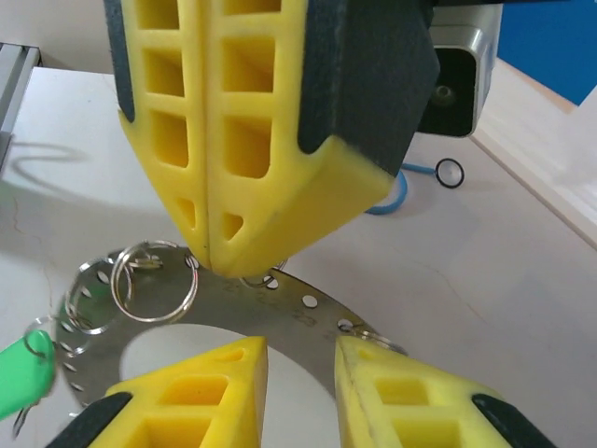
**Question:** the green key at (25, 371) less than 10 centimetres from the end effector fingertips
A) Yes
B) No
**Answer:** A

